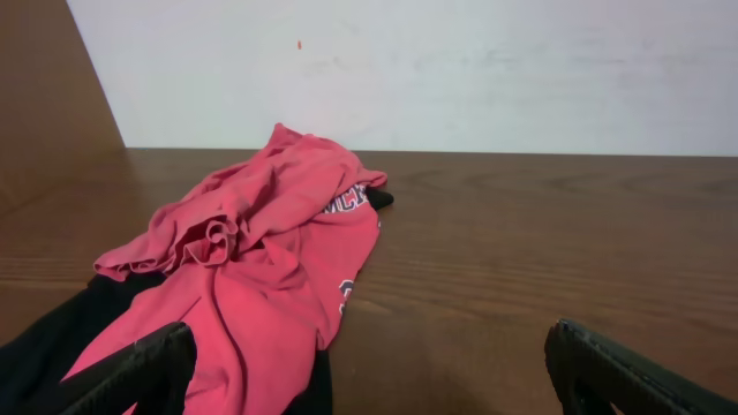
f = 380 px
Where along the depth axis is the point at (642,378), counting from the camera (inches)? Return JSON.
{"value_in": 2.6}
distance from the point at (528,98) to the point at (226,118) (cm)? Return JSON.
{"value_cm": 48.4}
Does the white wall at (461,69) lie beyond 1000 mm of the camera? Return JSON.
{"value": false}
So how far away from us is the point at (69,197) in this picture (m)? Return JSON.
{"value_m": 0.526}
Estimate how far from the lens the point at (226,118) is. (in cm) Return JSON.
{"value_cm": 62.9}
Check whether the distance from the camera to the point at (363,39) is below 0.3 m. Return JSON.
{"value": false}
